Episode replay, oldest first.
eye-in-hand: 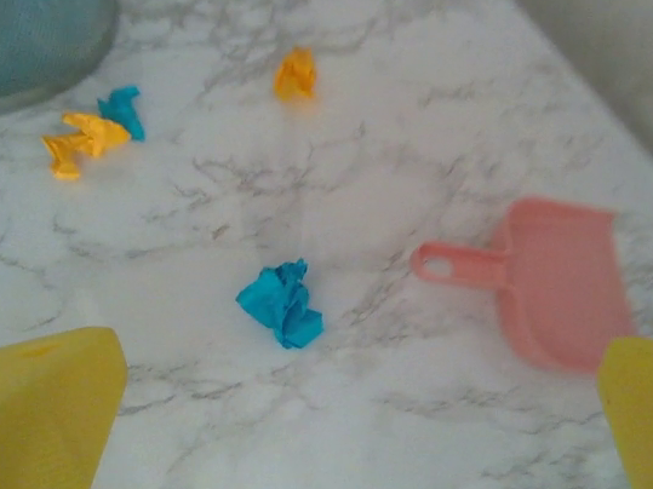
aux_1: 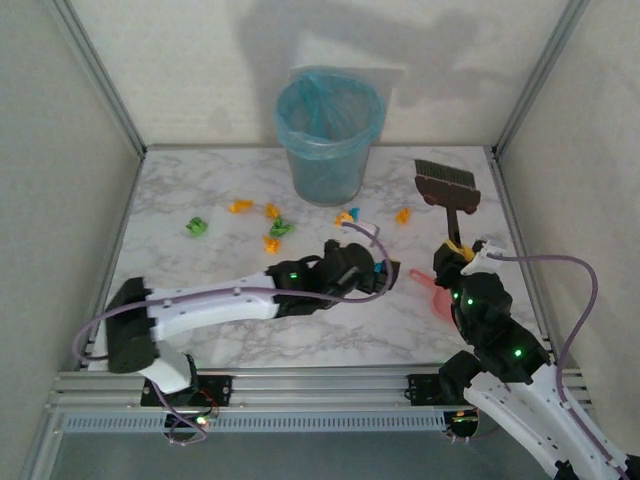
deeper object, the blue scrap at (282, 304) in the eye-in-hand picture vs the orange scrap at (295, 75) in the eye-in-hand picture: The orange scrap.
